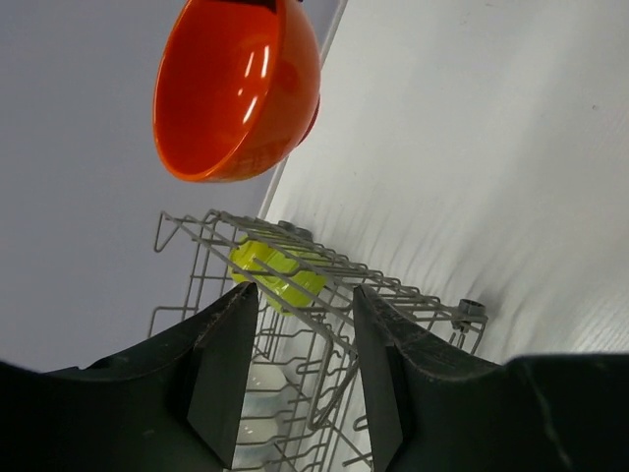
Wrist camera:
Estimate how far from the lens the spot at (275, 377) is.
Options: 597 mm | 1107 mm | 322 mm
597 mm
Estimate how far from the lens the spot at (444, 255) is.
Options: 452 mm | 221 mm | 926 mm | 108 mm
452 mm
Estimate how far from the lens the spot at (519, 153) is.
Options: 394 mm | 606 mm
394 mm
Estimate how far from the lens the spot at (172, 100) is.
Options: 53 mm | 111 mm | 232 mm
232 mm
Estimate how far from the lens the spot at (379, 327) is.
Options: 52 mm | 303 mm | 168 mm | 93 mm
93 mm
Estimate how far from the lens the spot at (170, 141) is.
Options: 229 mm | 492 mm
229 mm
